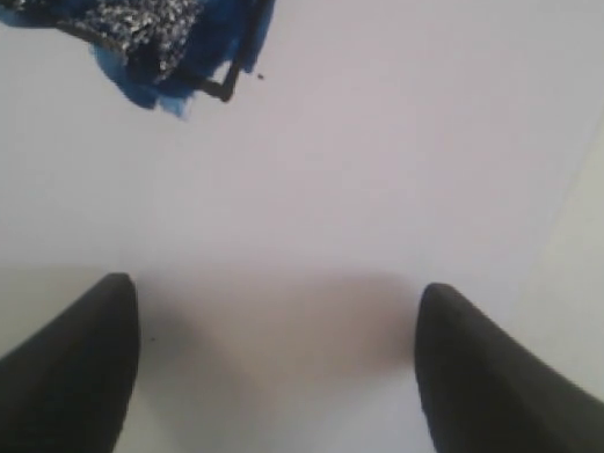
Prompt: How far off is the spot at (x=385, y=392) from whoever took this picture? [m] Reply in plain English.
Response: The spot at (x=385, y=392) has a depth from the camera of 0.134 metres.

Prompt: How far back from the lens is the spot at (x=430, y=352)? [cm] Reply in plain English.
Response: The spot at (x=430, y=352) lies at roughly 11.4 centimetres from the camera.

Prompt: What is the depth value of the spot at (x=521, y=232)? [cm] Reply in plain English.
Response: The spot at (x=521, y=232) has a depth from the camera of 13.4 centimetres.

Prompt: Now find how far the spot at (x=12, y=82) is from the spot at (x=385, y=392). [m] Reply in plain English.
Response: The vector from the spot at (x=385, y=392) to the spot at (x=12, y=82) has a length of 0.108 metres.

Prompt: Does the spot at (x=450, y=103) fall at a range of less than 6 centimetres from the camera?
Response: No

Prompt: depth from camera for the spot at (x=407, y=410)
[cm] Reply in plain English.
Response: The spot at (x=407, y=410) has a depth from the camera of 13.5 centimetres.

